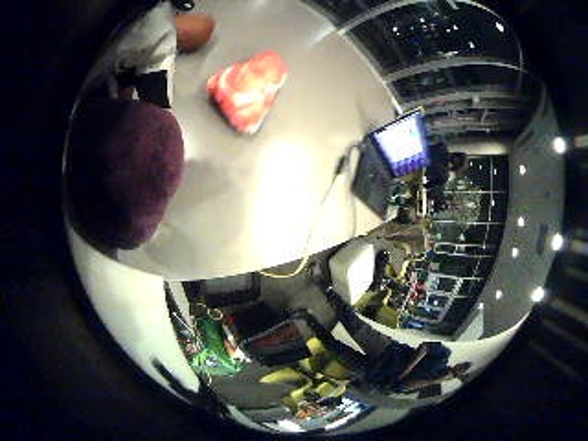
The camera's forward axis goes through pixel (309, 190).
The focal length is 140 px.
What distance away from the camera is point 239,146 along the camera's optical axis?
220mm

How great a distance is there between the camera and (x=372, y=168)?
0.524 m

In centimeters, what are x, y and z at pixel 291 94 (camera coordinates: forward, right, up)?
(29.1, -5.1, 21.3)

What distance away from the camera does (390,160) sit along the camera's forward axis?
1.989ft

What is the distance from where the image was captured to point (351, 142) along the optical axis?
0.459 metres

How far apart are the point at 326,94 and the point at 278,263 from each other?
470 millimetres

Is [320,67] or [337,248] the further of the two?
[337,248]

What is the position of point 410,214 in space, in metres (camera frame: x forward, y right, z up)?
(1.229, 1.018, -0.310)

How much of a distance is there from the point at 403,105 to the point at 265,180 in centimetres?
373.8

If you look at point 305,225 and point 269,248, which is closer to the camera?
point 269,248

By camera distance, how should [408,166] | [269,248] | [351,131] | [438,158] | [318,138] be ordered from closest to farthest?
[269,248]
[318,138]
[351,131]
[408,166]
[438,158]

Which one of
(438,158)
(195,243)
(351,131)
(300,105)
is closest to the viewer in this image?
(195,243)

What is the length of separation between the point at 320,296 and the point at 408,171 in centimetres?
149.1

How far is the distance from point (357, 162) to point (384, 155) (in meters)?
0.209

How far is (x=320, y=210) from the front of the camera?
1.135ft

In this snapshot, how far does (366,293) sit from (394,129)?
2580 mm

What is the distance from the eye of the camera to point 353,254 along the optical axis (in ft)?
3.993

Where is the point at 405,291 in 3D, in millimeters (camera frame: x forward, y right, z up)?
(2088, 1978, -2293)

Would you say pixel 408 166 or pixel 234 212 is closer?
pixel 234 212

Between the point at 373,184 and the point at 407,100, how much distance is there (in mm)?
3477

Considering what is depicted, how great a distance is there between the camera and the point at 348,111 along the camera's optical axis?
17.69 inches

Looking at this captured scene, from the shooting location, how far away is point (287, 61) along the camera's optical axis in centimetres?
27.8

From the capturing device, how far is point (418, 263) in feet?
13.142
